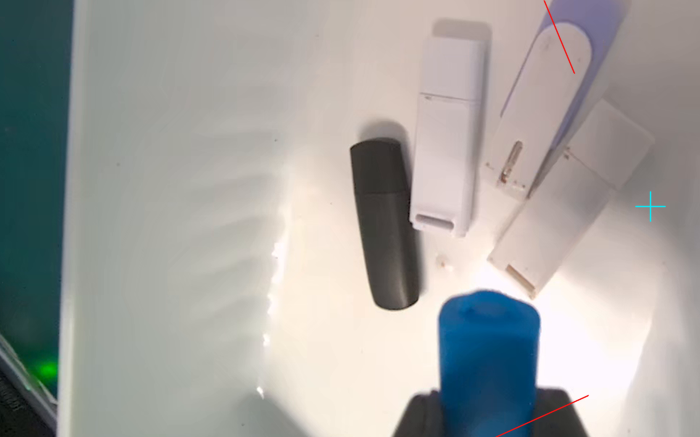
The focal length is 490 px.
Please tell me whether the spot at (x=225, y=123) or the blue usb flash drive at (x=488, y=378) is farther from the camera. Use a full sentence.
Given the spot at (x=225, y=123) and the blue usb flash drive at (x=488, y=378), the farther one from the lens is the spot at (x=225, y=123).
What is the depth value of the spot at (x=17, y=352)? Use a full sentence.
From the lens, the spot at (x=17, y=352) is about 0.320 m away.
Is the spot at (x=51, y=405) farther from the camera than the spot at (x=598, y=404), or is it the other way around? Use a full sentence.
Of the pair the spot at (x=51, y=405) and the spot at (x=598, y=404), the one farther out is the spot at (x=51, y=405).
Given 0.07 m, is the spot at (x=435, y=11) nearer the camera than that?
no
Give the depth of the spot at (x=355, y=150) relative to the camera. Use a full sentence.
Relative to the camera, the spot at (x=355, y=150) sits at a depth of 0.156 m.
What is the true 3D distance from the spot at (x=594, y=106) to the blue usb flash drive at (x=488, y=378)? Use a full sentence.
The direct distance between the spot at (x=594, y=106) and the blue usb flash drive at (x=488, y=378) works out to 0.078 m.
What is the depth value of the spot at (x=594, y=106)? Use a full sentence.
The camera sees the spot at (x=594, y=106) at a depth of 0.120 m.
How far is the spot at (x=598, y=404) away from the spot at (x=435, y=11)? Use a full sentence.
The segment joining the spot at (x=598, y=404) and the spot at (x=435, y=11) has a length of 0.121 m.
